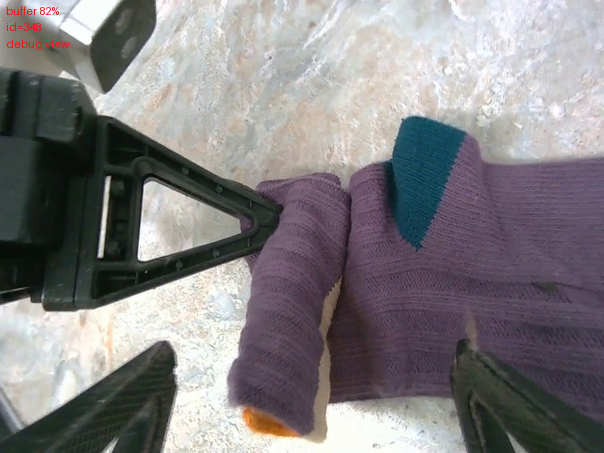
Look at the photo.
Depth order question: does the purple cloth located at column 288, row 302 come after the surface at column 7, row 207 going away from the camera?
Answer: Yes.
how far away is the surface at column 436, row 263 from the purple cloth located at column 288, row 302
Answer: 5.4 centimeters.
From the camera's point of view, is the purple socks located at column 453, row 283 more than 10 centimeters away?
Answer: Yes.
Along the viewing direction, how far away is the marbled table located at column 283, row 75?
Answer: 21.3 centimeters.
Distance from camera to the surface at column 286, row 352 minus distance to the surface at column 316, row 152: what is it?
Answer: -7.0 centimeters.
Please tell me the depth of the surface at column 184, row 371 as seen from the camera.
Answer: 20.3 centimeters.
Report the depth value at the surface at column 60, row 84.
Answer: 10.2 centimeters.
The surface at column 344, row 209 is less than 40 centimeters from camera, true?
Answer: Yes.
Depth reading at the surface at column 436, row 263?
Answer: 13.0 centimeters.
